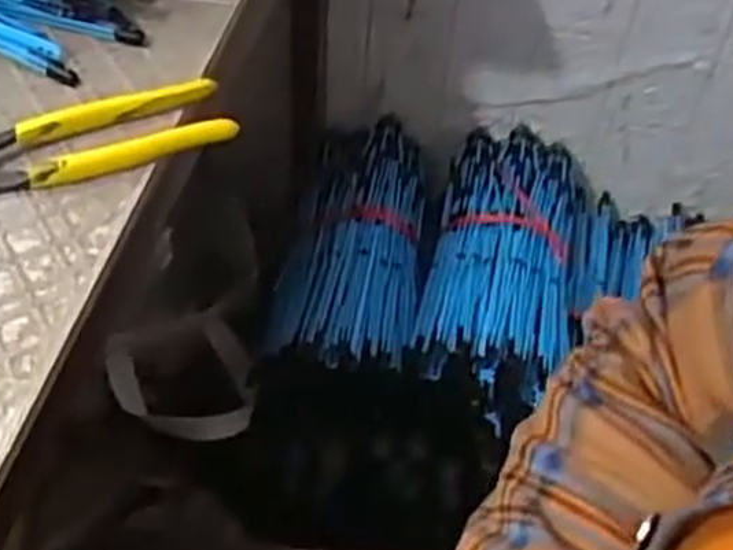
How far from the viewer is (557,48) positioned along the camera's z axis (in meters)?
0.860

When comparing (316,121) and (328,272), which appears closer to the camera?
(328,272)

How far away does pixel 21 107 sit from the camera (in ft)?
1.613

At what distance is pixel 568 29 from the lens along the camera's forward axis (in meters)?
0.842

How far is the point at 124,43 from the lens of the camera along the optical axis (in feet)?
1.709

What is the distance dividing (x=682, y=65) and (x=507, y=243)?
221 millimetres

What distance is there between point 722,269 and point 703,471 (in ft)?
0.236

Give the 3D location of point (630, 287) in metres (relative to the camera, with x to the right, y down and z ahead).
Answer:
(0.249, 0.010, 0.935)

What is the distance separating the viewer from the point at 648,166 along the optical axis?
0.931 m

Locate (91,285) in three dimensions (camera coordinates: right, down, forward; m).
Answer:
(-0.124, 0.005, 0.416)

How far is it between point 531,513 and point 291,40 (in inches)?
22.38

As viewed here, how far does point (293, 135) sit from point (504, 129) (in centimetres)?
21.0

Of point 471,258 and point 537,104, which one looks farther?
point 537,104

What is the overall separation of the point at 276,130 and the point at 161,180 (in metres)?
0.465

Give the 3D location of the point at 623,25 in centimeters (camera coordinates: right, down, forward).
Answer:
(21.9, -21.5, 82.0)

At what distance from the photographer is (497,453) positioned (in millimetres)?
809

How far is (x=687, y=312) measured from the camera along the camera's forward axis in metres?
0.366

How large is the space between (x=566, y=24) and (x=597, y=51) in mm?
39

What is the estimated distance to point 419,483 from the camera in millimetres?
845

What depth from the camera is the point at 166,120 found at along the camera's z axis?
0.489 meters
